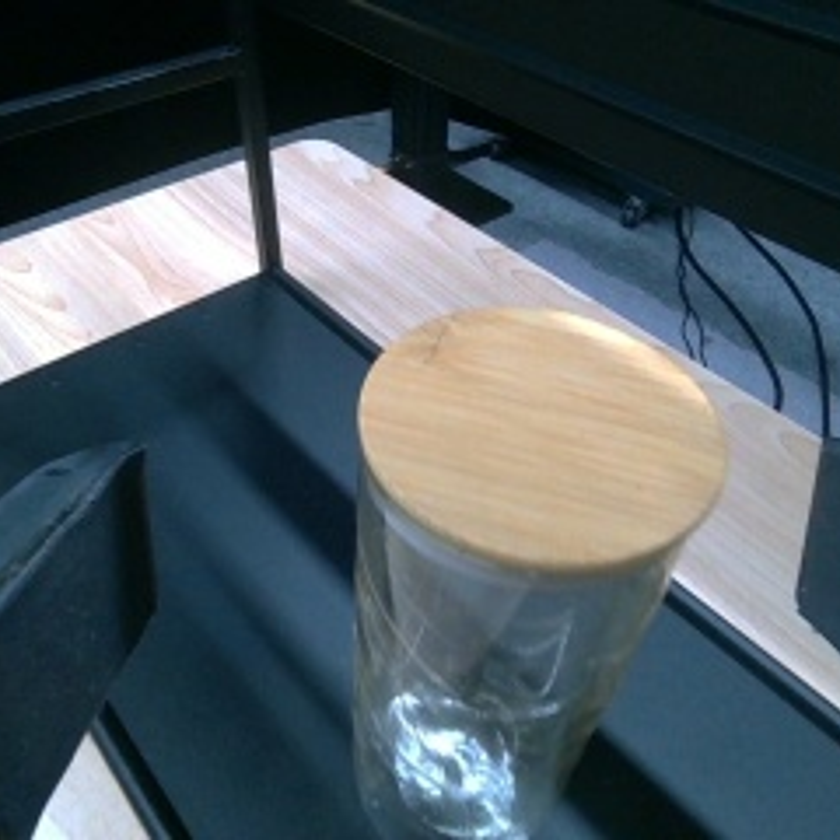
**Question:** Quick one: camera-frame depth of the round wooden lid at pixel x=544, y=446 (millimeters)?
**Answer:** 135

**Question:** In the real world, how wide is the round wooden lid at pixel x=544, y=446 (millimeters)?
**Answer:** 65

